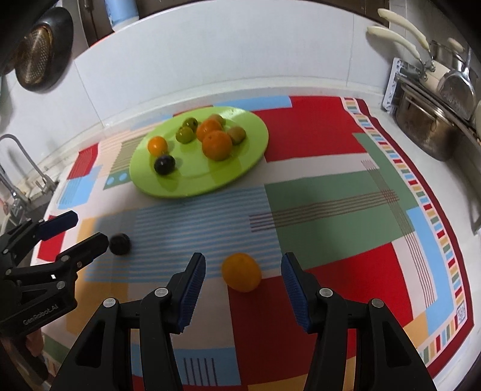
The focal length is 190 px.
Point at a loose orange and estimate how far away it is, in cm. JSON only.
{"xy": [241, 272], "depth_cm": 14.0}
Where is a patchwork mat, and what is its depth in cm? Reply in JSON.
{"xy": [331, 192], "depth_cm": 20.7}
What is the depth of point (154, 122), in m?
0.326
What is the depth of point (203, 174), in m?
0.231
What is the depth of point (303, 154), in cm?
24.7
